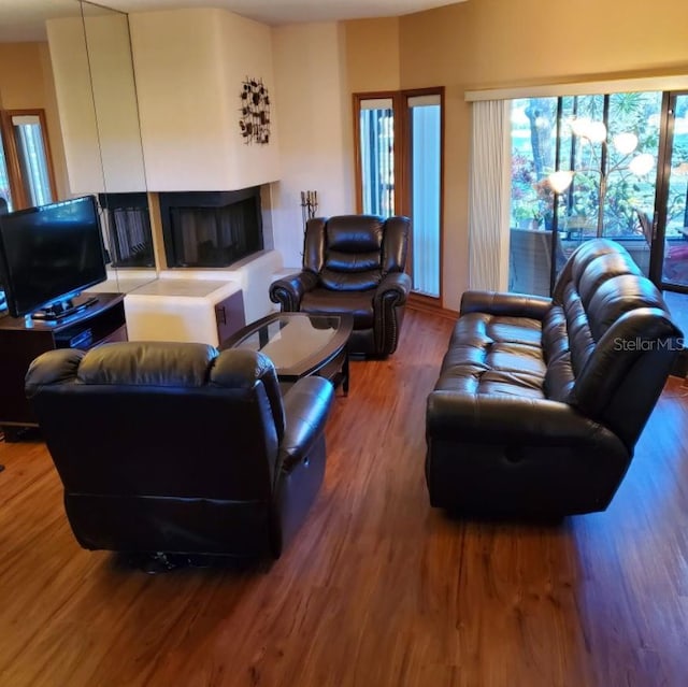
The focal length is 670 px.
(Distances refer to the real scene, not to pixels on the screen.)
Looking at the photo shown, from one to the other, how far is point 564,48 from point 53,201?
380 centimetres

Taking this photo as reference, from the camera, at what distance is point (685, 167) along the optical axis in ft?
14.7

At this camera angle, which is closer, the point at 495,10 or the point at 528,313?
the point at 528,313

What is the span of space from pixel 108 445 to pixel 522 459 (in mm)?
1621

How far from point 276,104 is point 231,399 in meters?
5.03

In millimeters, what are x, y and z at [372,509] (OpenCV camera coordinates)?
(134, 781, 3170)

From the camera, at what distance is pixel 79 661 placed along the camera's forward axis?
231 centimetres

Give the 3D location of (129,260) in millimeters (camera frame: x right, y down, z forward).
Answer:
(-1786, -689, 5598)

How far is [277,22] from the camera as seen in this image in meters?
6.05

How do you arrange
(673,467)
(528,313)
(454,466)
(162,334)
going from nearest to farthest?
(454,466)
(673,467)
(528,313)
(162,334)

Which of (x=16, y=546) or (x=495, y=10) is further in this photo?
(x=495, y=10)

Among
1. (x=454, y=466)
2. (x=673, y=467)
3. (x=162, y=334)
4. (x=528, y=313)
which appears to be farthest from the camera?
(x=162, y=334)

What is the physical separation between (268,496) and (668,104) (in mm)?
3775

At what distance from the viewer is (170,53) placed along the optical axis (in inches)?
212

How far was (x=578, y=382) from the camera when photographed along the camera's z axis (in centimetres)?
270

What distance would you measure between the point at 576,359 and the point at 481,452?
27.5 inches

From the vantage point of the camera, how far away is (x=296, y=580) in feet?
8.84

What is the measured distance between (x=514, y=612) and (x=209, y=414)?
1334mm

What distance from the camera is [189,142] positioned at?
5.57 meters

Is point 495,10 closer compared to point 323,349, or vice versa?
point 323,349

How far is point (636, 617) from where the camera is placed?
2416mm

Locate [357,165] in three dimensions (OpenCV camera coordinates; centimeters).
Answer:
(13, -176, 661)

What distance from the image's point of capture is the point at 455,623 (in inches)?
95.5
